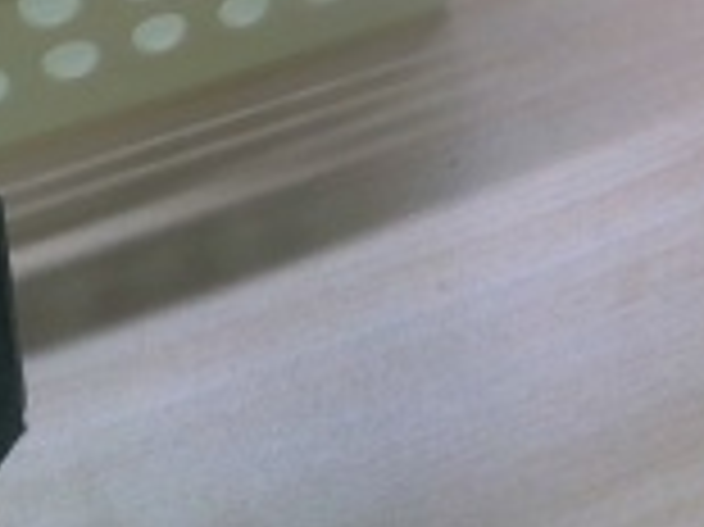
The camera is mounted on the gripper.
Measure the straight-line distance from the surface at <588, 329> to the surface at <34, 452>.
approximately 9.3 cm

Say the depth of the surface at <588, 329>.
approximately 17.0 cm

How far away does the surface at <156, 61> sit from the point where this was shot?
approximately 17.0 cm

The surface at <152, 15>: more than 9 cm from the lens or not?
yes

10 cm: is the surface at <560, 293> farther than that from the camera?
yes

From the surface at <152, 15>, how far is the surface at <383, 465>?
approximately 8.2 cm

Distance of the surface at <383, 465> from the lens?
approximately 16.0 cm

